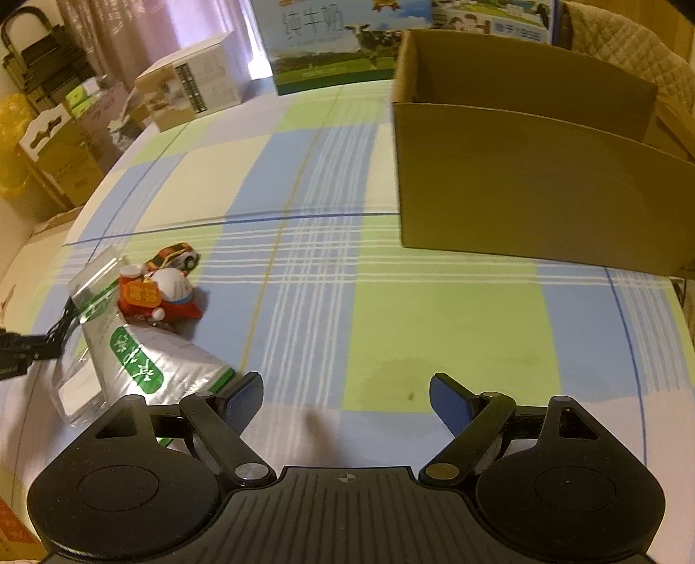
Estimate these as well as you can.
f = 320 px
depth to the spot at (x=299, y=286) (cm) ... 26
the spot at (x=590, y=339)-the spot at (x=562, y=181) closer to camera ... spot at (x=562, y=181)
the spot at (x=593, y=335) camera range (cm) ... 19
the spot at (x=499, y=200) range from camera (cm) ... 19
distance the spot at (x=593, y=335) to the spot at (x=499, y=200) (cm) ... 12
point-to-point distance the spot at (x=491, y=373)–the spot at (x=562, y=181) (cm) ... 13
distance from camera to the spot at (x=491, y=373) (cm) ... 19
